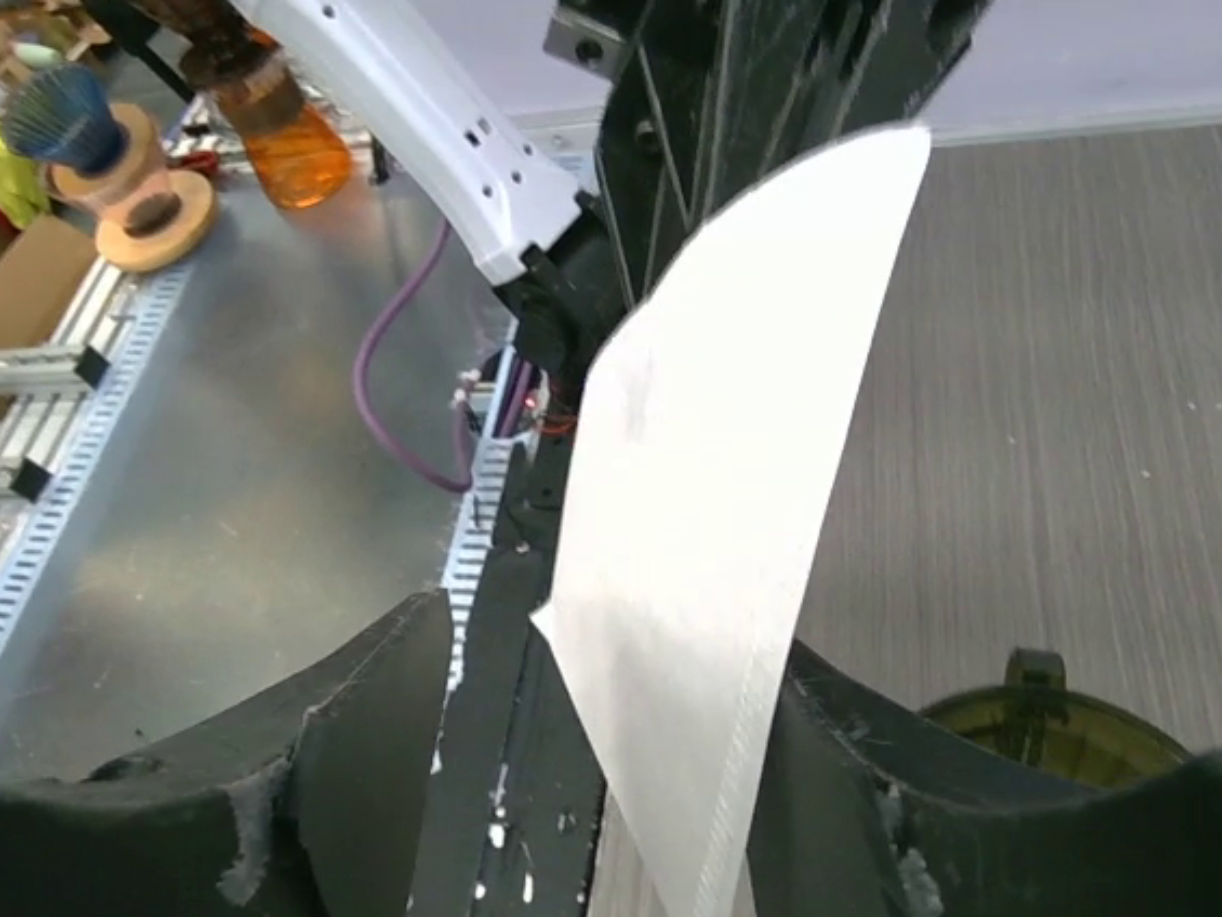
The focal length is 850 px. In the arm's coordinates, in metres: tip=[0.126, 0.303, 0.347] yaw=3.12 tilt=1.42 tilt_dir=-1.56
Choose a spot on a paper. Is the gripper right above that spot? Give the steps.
Paper: at (779, 319)
Going straight down, the gripper lands at: (730, 886)
Offset right in the image ≈ 0.038 m
Offset up in the image ≈ 0.014 m
Image right, in the arm's axes = (cos(yaw), sin(yaw)) = (cos(3.12), sin(3.12)) = (-1.000, 0.022)
Image up, in the arm's axes = (-sin(yaw), cos(yaw)) = (-0.022, -1.000)
Move = offset right · image right + offset up · image up = 0.038 · (-1.000, 0.022) + 0.014 · (-0.022, -1.000) = (-0.038, -0.013) m
New position = tip + move = (0.126, 0.303) + (-0.038, -0.013) = (0.088, 0.290) m
Length of the move = √((-0.038)² + (-0.013)²) = 0.040 m
Lined up (within 0.02 m)? 0.040 ≥ 0.02, so no
